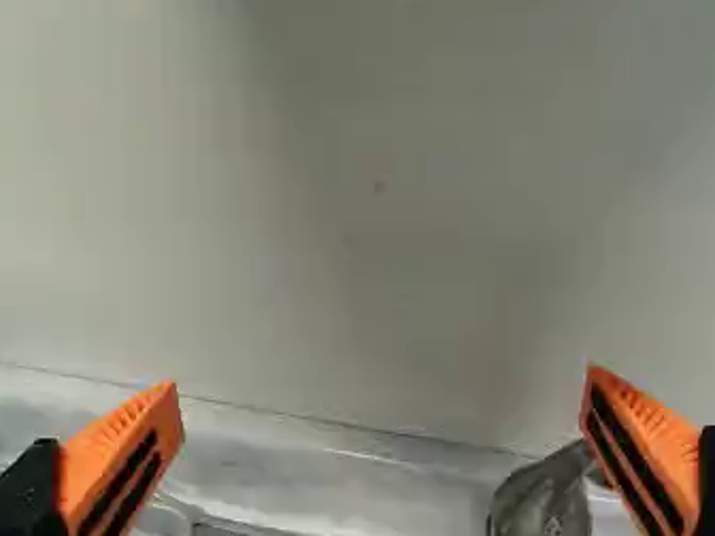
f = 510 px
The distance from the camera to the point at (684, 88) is 0.22 metres.
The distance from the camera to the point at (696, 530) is 0.11 metres.
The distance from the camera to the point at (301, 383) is 0.39 metres.
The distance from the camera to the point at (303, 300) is 0.35 metres.
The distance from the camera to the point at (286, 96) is 0.28 metres.
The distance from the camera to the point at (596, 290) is 0.29 metres.
